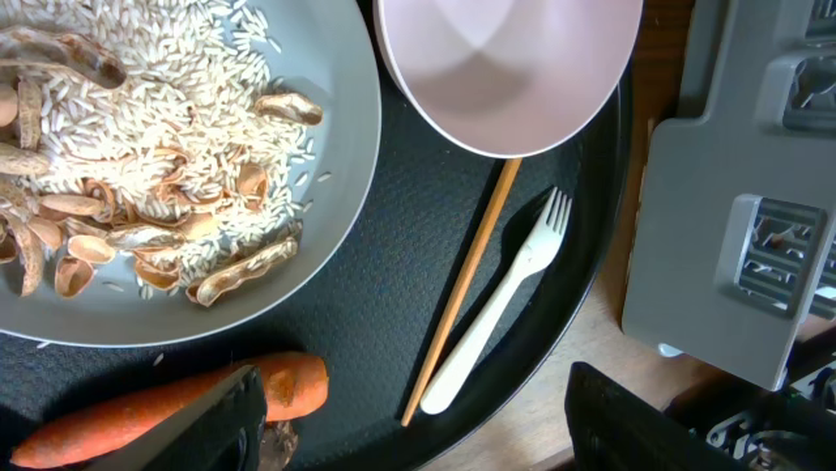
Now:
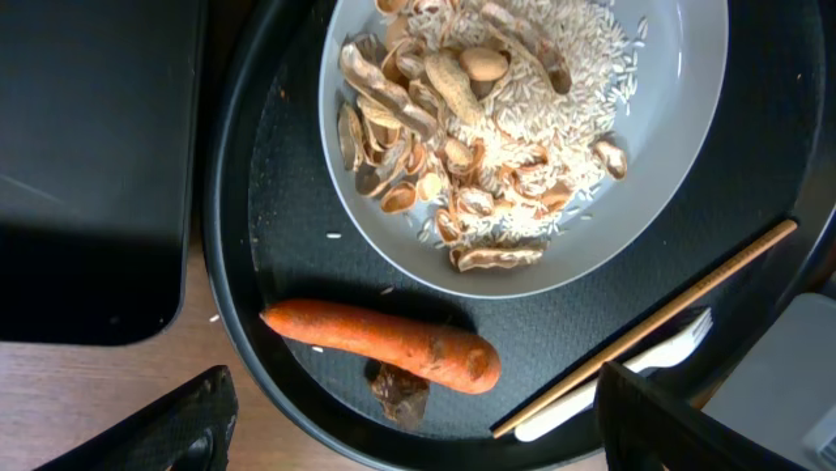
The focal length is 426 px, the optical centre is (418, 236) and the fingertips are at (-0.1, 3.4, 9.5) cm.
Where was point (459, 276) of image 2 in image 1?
[213, 311]
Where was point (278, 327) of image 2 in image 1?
[32, 464]
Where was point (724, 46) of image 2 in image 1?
out of view
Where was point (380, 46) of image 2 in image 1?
out of view
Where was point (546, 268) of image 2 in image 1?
[309, 251]
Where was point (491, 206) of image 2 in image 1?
[175, 231]
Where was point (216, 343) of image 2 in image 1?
out of view
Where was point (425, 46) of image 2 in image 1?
out of view
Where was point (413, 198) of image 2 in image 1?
[88, 266]
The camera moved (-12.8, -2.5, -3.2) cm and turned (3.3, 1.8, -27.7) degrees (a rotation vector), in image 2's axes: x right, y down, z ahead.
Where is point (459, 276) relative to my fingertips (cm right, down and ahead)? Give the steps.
Match in image 1: (213, 311)
Lens distortion: small
Without the rotation = (213, 311) rotated by (-3.3, -1.8, 27.7) degrees = (178, 227)
Disparity in x = 178 - 459 = -281 px
Pixels from centre = 178 - 418 = -240 px
Depth = (focal length · move right - pixels from centre · move ahead) / disparity = (426 · (-12.8) - (-240) · (-3.2)) / (-281) = (-5452.8 - 768) / (-281) = -6220.8 / (-281) = 22.1 cm
Right of the camera = (x - centre x) · depth / focal length = (459 - 418) · 22.1 / 426 = 2.1 cm
Down from the camera = (y - centre y) · depth / focal length = (276 - 236) · 22.1 / 426 = 2.1 cm
From the fingertips = (right, down, depth) - fingertips = (2.1, 2.1, 22.1) - (-0.1, 3.4, 9.5) = (2.2, -1.3, 12.6) cm
Between the fingers? no
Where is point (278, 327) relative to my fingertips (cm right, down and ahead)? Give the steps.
Match in image 1: (32, 464)
Lens distortion: small
Without the rotation = (32, 464) rotated by (-3.3, -1.8, 27.7) degrees = (-73, 281)
Disparity in x = -73 - 278 = -351 px
Pixels from centre = -73 - 418 = -491 px
Depth = (focal length · move right - pixels from centre · move ahead) / disparity = (426 · (-12.8) - (-491) · (-3.2)) / (-351) = (-5452.8 - 1571.2) / (-351) = -7024 / (-351) = 20.0 cm
Right of the camera = (x - centre x) · depth / focal length = (278 - 418) · 20.0 / 426 = -6.6 cm
Down from the camera = (y - centre y) · depth / focal length = (327 - 236) · 20.0 / 426 = 4.3 cm
From the fingertips = (right, down, depth) - fingertips = (-6.6, 4.3, 20.0) - (-0.1, 3.4, 9.5) = (-6.5, 0.9, 10.5) cm
Between the fingers? no
